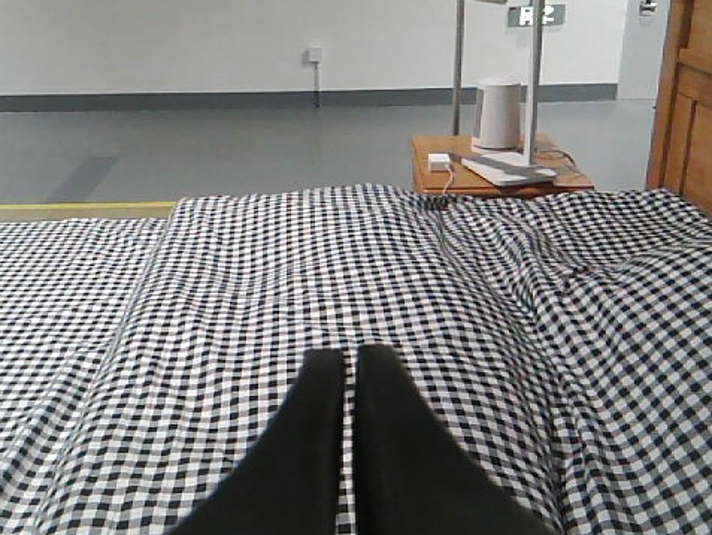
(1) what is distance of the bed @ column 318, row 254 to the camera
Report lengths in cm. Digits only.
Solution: 115.4
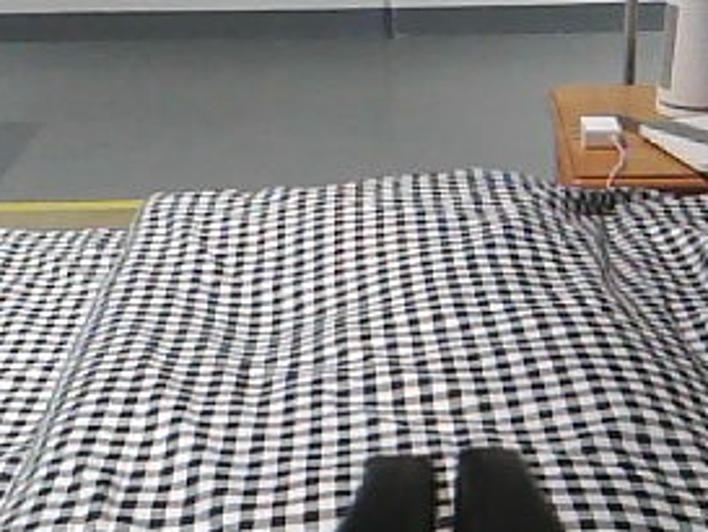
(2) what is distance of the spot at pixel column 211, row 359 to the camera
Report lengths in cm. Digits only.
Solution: 108.4
